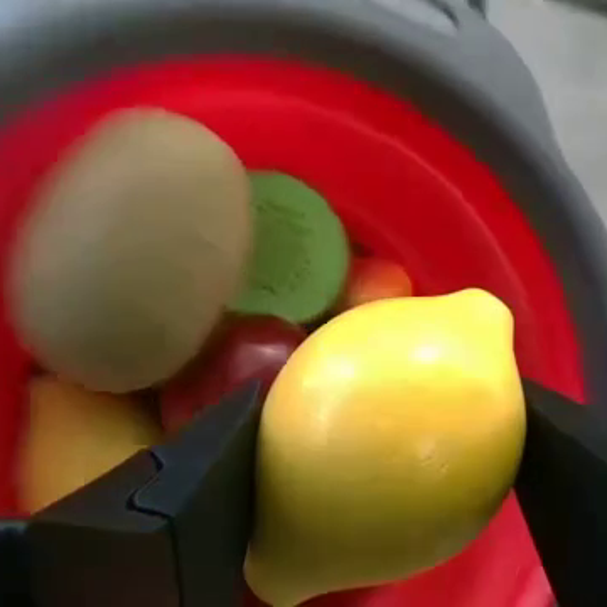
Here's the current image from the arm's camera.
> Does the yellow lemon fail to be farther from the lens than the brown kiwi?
yes
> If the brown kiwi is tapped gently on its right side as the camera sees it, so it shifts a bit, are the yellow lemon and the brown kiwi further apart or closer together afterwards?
further apart
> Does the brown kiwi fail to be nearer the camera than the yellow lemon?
yes
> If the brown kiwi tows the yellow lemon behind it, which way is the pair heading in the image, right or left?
left
